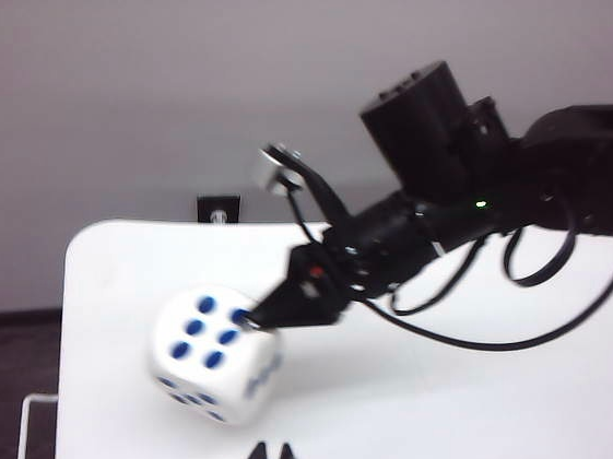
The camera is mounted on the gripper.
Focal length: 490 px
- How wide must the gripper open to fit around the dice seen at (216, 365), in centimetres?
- Something like 10.7 centimetres.
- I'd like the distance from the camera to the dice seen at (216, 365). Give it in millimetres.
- Looks like 340 millimetres.
